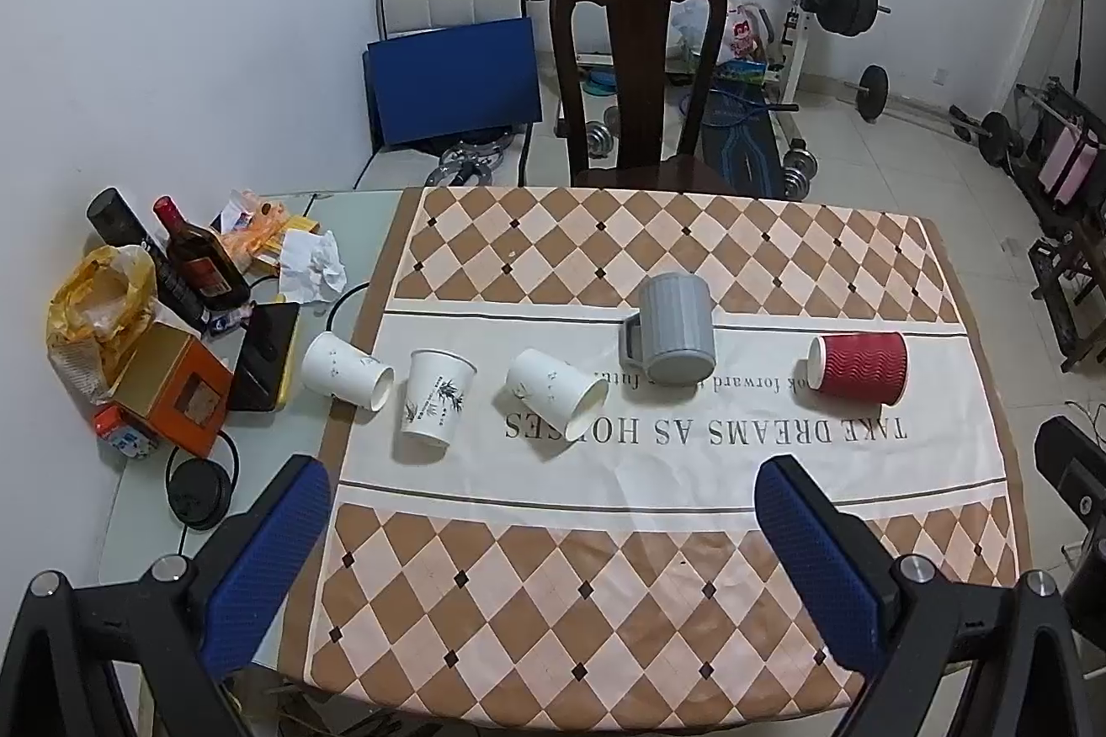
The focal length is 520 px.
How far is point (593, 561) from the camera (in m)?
0.454
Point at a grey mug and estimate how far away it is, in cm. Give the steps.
Location: (668, 338)
Edges: (662, 274), (669, 385)
Size in the image = √((669 − 662)² + (385 − 274)²) = 111 px
Real size ≈ 12.0 cm
Depth = focal length × real size / size in the image = 520 × 12.0 / 111 = 56.2 cm
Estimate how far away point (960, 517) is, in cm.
42.3
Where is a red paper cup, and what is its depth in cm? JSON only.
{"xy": [846, 365], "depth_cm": 49.4}
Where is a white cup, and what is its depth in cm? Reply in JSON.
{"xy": [566, 395], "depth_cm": 49.2}
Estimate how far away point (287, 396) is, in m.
0.568
